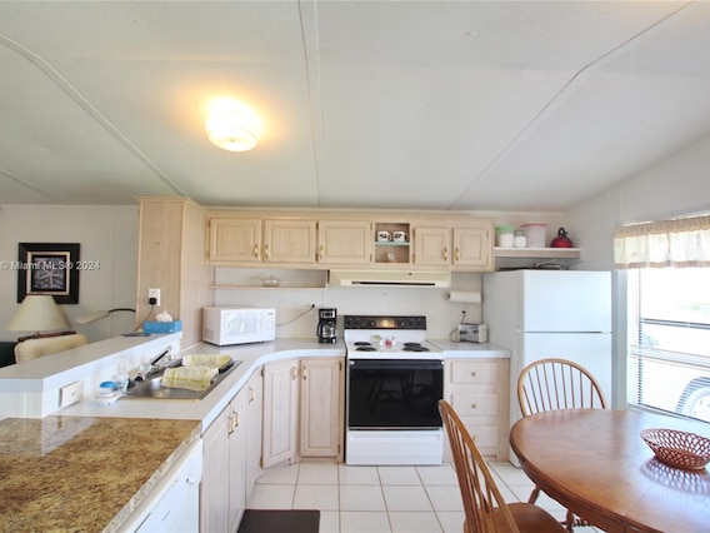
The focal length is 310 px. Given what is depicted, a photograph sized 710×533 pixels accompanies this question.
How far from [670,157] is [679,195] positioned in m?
0.29

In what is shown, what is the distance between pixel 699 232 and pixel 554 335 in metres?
1.13

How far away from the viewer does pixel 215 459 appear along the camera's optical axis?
1347 mm

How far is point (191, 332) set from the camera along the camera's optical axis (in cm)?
248

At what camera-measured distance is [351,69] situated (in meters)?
1.43

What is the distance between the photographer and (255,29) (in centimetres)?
120

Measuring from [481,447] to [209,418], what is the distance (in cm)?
239

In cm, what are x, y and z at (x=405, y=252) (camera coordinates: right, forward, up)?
(49, 307, 14)

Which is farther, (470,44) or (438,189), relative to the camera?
(438,189)

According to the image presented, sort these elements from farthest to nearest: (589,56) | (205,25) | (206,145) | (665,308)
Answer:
(665,308)
(206,145)
(589,56)
(205,25)

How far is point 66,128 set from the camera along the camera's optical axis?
1800mm

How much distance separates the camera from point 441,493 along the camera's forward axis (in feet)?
7.35

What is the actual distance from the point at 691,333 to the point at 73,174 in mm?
4837

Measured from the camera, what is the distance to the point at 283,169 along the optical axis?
2.31m

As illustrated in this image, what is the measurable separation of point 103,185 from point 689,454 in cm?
394

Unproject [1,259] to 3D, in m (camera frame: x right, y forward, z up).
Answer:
(-3.55, 2.88, 0.07)

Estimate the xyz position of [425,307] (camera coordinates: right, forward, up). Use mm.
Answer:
(726, 3250, -427)

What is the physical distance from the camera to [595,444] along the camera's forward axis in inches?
55.1

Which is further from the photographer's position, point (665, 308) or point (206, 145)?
point (665, 308)

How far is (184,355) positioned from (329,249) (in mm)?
1471

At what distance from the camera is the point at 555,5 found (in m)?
1.15

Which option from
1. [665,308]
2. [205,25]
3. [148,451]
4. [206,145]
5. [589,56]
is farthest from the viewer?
[665,308]

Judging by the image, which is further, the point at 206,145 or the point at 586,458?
the point at 206,145
